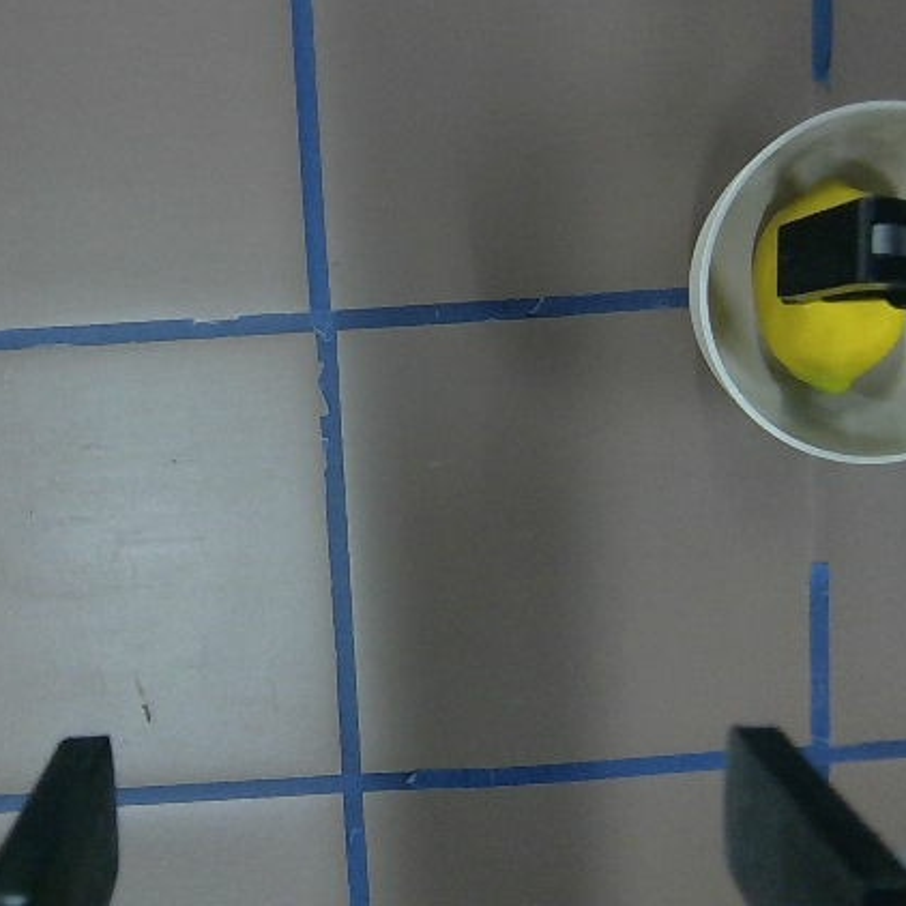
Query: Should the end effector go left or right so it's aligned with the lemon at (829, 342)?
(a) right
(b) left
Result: (a) right
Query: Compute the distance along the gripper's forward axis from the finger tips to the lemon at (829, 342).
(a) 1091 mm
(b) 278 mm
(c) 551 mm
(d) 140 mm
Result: (b) 278 mm
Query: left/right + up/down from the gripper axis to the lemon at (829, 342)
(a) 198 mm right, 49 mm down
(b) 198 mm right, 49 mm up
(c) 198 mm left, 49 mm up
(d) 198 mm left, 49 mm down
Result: (b) 198 mm right, 49 mm up
